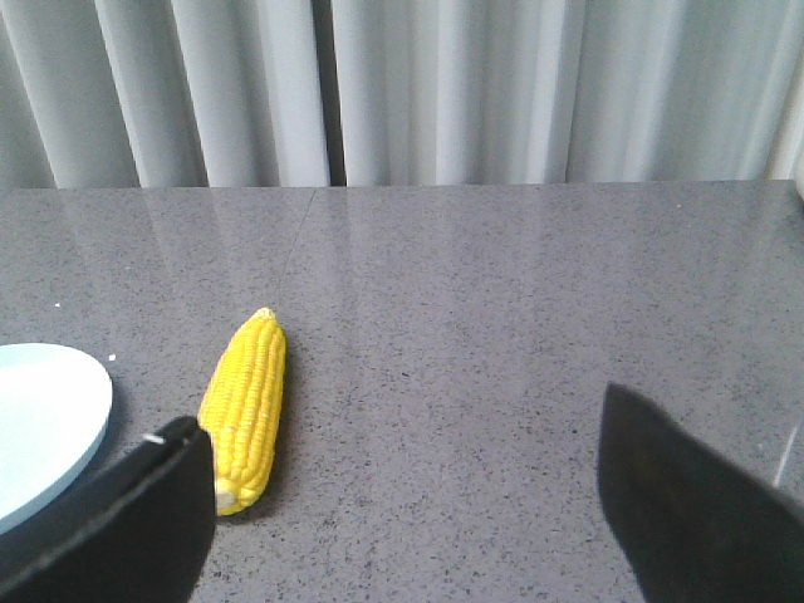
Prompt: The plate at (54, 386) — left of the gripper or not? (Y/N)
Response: Y

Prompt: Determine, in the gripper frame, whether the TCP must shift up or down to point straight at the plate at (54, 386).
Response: down

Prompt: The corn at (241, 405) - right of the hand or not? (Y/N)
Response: N

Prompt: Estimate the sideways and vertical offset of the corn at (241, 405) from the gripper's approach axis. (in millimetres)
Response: left: 99mm, then down: 127mm

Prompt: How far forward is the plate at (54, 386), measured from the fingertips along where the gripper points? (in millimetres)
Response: 299mm

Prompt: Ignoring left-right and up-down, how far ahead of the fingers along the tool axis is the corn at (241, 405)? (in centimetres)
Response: 22.7cm

